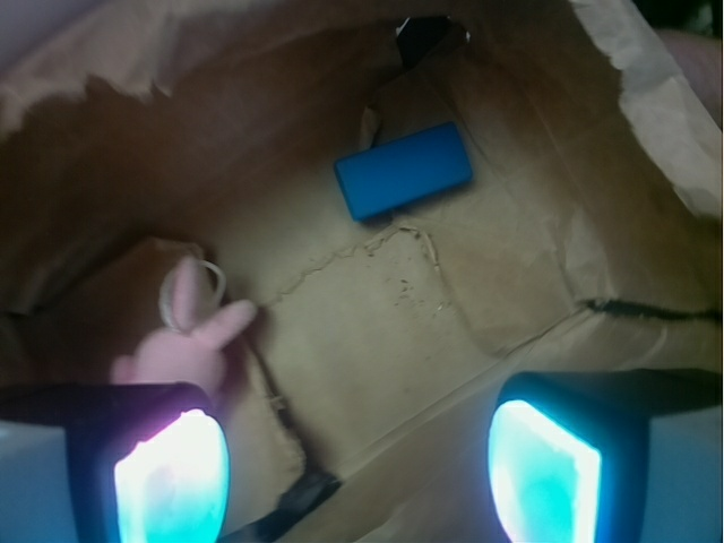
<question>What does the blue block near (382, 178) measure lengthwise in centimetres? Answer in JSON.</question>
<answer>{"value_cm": 6.4}</answer>
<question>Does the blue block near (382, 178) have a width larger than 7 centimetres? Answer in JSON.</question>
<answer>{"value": false}</answer>
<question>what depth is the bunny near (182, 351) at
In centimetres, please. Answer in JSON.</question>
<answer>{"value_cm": 16.4}</answer>
